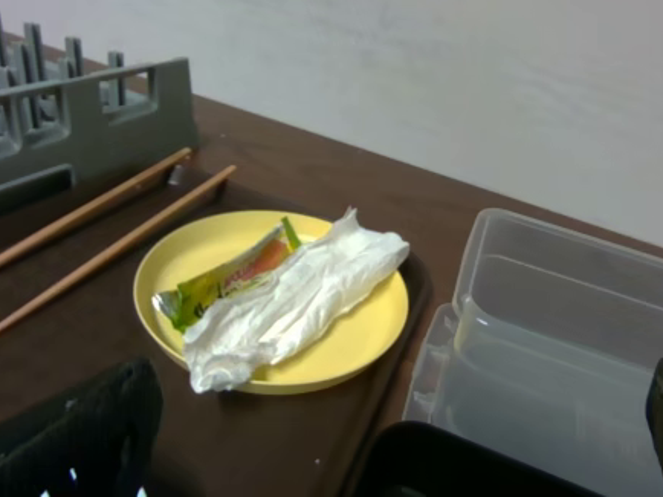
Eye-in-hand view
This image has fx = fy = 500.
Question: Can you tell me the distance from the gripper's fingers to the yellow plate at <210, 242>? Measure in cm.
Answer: 32.8 centimeters

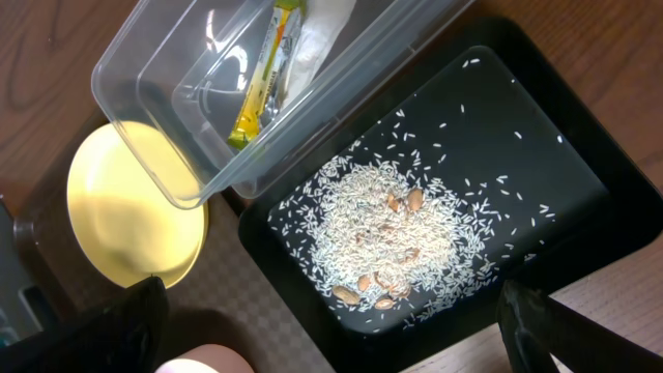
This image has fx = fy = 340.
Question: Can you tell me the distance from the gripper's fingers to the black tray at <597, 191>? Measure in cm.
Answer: 25.5 centimeters

